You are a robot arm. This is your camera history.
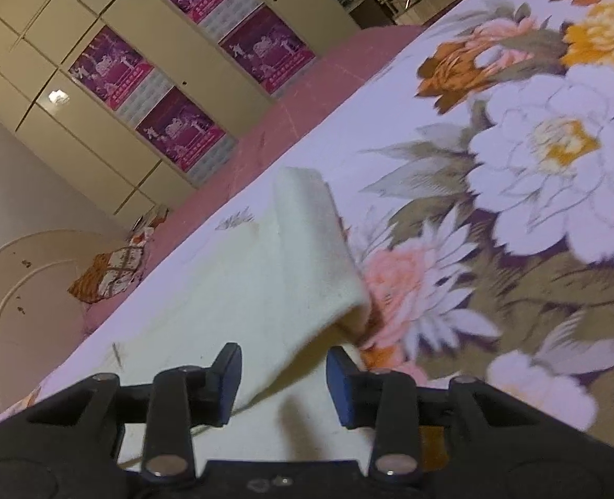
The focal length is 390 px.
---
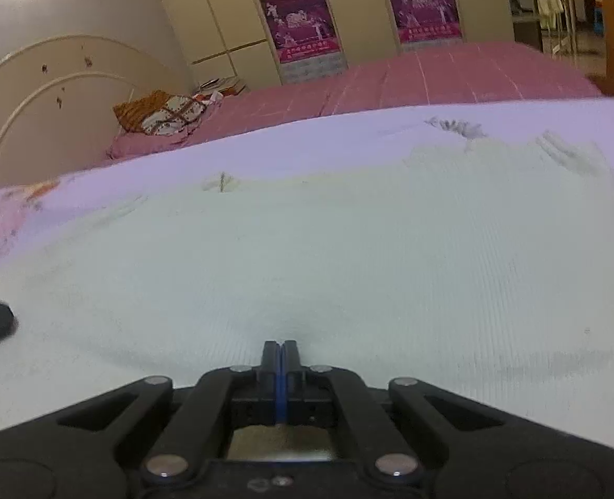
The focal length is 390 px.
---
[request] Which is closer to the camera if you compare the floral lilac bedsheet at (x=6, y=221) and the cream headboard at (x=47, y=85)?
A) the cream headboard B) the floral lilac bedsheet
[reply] B
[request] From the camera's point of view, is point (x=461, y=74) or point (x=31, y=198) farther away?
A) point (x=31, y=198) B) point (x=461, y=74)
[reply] B
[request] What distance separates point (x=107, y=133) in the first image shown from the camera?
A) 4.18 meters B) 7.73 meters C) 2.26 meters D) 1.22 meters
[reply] C
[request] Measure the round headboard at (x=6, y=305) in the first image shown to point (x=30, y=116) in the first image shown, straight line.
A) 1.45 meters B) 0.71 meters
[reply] A
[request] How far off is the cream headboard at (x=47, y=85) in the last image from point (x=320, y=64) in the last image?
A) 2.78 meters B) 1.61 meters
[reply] B
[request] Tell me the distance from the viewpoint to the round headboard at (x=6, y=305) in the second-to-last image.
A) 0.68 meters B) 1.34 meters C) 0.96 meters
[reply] B
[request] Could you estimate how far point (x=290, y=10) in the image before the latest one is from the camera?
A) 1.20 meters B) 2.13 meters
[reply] B
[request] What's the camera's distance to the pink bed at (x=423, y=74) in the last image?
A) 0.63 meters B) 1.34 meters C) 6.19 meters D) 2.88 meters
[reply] B
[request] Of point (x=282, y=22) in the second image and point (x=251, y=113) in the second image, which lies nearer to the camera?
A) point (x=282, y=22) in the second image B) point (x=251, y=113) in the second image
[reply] B
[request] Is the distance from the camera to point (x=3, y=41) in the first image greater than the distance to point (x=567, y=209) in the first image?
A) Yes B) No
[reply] A
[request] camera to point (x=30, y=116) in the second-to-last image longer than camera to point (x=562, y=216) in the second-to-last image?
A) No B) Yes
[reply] B
